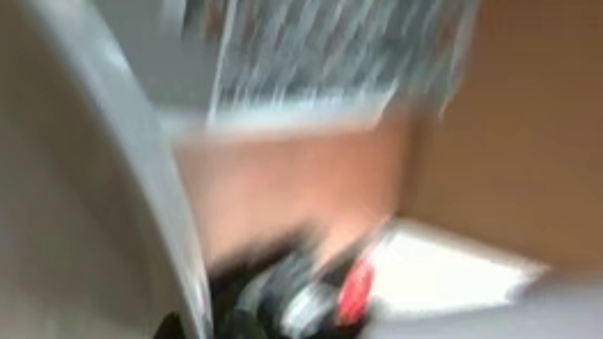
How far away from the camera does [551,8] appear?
93.5cm

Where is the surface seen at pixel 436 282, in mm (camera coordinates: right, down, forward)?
(178, 150, 1054)

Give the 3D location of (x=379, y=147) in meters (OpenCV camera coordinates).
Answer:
(0.093, -0.029, 0.942)

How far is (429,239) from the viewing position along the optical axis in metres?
1.071

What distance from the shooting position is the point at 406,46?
75.7 centimetres

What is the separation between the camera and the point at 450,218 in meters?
1.059

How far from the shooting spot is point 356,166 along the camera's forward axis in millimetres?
895

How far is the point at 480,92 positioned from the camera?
3.275 feet

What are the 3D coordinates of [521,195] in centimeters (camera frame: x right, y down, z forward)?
(28.1, 3.1, 101.0)

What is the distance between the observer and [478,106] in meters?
1.002

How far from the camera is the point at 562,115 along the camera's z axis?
960mm

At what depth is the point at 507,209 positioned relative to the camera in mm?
1022
